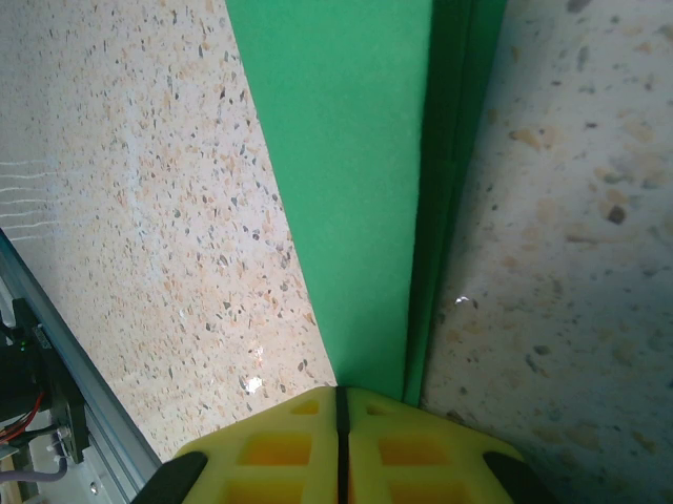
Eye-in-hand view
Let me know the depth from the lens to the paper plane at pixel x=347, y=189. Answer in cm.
Looks like 7.9 cm.

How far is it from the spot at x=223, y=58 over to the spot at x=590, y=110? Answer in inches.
About 3.4 in, straight-line.

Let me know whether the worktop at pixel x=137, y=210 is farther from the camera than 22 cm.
Nope.

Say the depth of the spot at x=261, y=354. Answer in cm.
Somewhere near 11.8 cm.

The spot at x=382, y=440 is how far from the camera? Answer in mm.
It's about 68 mm away.

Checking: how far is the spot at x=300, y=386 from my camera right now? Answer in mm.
108 mm.

